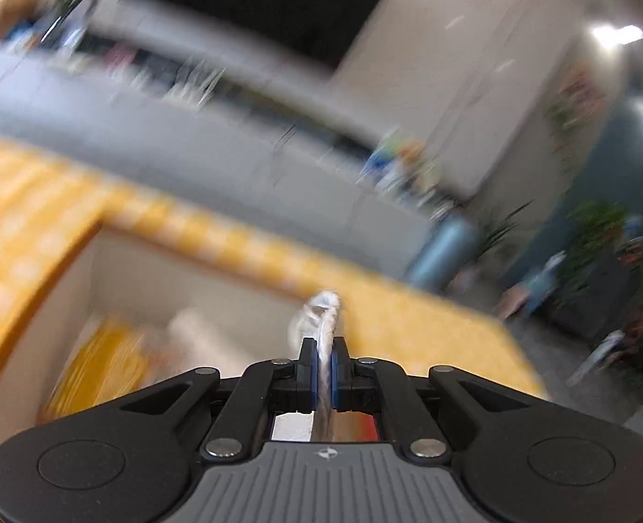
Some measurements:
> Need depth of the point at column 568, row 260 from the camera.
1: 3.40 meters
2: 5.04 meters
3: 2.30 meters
3: 2.30 meters
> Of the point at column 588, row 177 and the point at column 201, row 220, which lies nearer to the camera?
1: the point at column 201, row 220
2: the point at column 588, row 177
1: the point at column 201, row 220
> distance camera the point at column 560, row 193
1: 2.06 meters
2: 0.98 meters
1: 2.06 meters
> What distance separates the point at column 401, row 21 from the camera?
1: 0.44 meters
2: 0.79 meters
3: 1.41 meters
3: 1.41 meters
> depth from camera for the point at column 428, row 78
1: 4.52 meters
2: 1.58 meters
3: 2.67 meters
2: 1.58 meters
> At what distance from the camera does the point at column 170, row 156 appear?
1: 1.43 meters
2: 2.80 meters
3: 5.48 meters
1: 1.43 meters
